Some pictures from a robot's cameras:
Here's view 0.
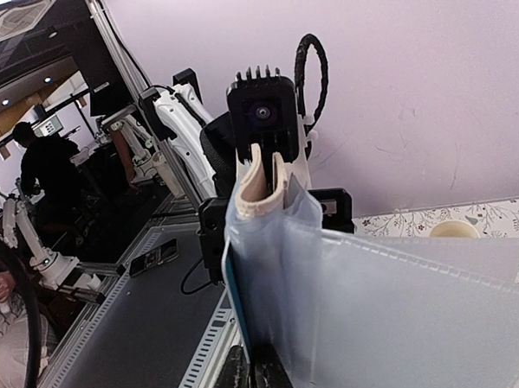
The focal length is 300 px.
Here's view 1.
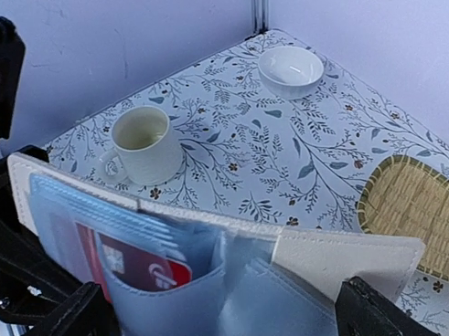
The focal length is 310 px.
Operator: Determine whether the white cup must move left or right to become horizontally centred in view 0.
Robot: Left.
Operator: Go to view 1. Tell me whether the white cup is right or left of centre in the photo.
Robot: Left.
